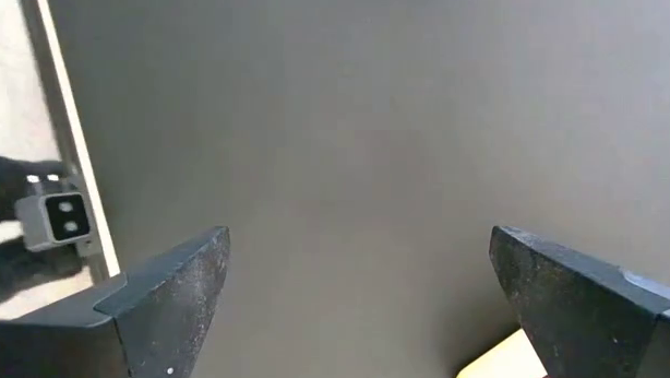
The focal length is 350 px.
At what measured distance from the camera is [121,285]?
6.9 centimetres

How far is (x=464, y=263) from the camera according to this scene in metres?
0.333

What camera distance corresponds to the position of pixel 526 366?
0.952ft

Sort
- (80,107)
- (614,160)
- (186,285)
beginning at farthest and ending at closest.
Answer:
(80,107) > (614,160) > (186,285)

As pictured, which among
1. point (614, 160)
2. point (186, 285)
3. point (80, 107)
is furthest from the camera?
point (80, 107)

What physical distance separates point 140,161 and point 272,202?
14.3cm

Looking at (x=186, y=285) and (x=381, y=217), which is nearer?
(x=186, y=285)

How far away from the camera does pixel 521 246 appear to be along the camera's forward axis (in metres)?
0.092

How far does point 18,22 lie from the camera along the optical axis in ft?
1.189

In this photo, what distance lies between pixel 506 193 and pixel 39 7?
50.2cm

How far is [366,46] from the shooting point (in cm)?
33.3

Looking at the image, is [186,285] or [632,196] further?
[632,196]

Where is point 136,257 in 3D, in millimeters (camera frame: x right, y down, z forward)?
(-204, 70, 363)

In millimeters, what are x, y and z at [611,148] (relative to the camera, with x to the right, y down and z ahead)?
(250, -37, 317)

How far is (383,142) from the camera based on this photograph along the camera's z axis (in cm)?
33.6

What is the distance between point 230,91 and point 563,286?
0.330m

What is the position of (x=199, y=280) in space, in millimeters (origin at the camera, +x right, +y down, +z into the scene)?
(-34, 22, 87)

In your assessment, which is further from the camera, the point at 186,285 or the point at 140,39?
the point at 140,39

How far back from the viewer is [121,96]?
35.7 centimetres

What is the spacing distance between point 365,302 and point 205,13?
12.67 inches

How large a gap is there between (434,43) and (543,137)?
132 mm

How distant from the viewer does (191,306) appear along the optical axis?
84 mm

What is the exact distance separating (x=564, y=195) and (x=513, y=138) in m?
0.070
